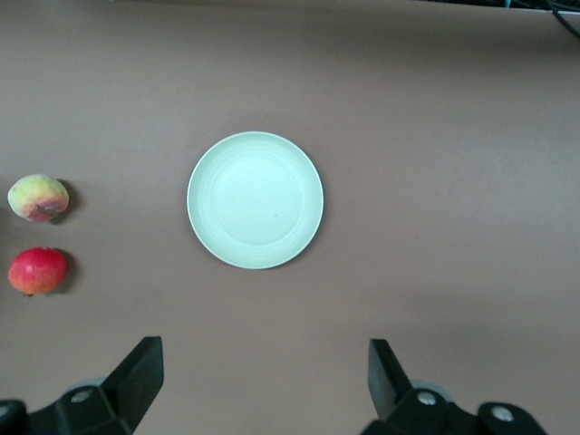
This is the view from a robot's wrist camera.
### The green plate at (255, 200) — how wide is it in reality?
230 millimeters

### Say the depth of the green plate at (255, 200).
Estimated at 601 millimeters.

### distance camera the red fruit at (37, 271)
565 millimeters or so.

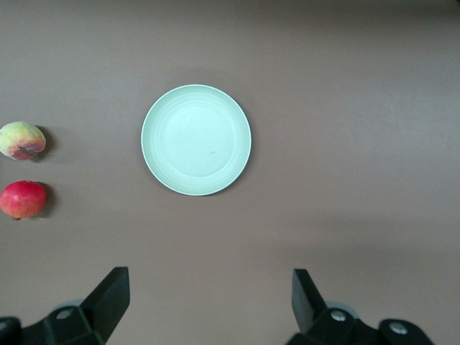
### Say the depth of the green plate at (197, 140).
Estimated at 591 millimeters.

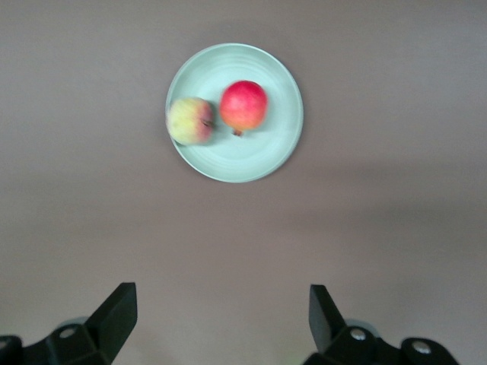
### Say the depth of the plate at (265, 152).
Estimated at 522 millimeters.

